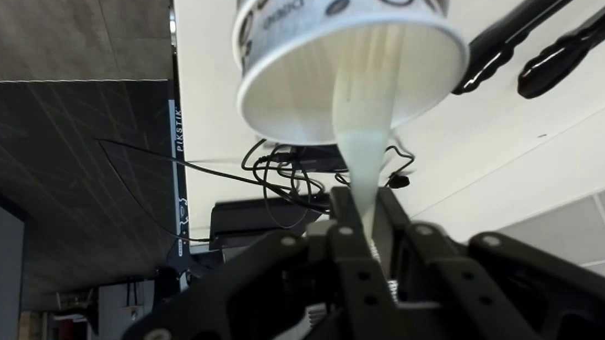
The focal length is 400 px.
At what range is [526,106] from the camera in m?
0.567

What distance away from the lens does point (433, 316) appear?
0.303 feet

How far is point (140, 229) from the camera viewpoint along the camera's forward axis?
3.547 meters

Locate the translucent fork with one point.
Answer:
[365, 132]

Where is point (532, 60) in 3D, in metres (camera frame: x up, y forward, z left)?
(0.118, 0.447, -0.247)

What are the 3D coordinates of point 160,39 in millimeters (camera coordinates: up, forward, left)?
(470, 1446, 514)

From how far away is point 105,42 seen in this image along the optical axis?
1.406 metres

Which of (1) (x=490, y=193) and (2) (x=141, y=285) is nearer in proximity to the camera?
(1) (x=490, y=193)

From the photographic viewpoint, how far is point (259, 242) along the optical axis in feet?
0.386

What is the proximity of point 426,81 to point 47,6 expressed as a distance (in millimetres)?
1434

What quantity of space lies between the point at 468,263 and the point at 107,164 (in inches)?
98.16

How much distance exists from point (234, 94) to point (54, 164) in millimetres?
2233

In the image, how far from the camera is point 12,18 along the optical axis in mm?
1241

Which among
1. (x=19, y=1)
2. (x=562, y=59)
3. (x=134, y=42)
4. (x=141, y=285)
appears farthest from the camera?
(x=141, y=285)

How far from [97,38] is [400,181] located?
1189 mm

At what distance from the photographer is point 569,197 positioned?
0.712 meters

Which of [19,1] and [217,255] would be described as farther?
[19,1]

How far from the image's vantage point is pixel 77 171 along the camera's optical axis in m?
2.330
